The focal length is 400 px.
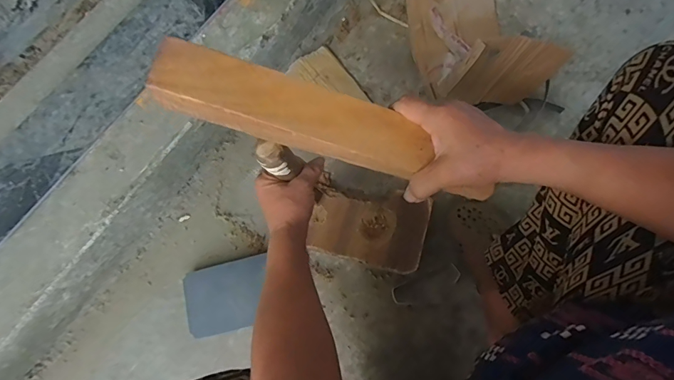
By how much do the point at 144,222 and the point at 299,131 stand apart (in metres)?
0.405

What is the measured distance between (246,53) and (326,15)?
207 millimetres

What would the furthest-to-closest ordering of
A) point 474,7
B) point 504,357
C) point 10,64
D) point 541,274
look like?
point 10,64, point 474,7, point 541,274, point 504,357

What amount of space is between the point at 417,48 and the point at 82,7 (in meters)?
0.710

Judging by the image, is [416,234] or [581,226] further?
[416,234]

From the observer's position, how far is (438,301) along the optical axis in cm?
61.5

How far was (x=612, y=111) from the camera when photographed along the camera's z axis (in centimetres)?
36.2

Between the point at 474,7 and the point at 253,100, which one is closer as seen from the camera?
the point at 253,100

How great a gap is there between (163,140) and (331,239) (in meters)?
0.277

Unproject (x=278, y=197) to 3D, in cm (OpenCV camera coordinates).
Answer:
(-6.5, 0.8, 45.6)

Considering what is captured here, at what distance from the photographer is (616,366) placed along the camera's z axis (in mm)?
209

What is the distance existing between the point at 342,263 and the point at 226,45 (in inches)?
14.55

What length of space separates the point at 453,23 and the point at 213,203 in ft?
1.716

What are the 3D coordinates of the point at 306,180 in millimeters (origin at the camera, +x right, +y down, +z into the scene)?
(-34, -12, 469)

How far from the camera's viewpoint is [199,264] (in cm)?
65.2

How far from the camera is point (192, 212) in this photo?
66.7 centimetres

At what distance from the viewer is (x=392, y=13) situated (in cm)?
72.3

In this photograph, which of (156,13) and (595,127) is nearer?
(595,127)

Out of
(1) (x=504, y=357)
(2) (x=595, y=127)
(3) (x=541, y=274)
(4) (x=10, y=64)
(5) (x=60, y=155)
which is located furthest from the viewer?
(4) (x=10, y=64)

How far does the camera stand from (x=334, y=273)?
635 mm

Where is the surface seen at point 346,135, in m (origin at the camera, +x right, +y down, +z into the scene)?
(0.009, -0.048, 0.354)

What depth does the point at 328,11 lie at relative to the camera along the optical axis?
72.1cm

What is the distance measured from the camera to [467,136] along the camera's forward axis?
0.333 metres
